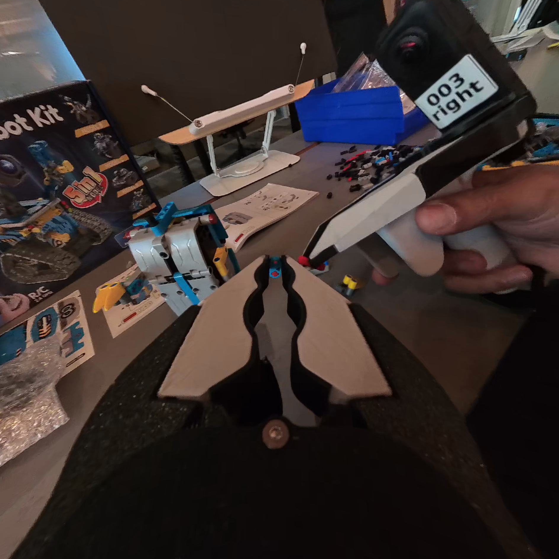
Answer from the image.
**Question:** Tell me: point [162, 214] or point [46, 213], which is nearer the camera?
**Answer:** Point [162, 214].

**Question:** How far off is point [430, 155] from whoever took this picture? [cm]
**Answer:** Approximately 12.8 cm.

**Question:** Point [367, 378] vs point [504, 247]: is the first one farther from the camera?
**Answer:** No.

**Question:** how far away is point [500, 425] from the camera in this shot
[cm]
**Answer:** Approximately 13.0 cm.

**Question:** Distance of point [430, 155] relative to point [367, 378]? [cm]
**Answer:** Approximately 12.5 cm.

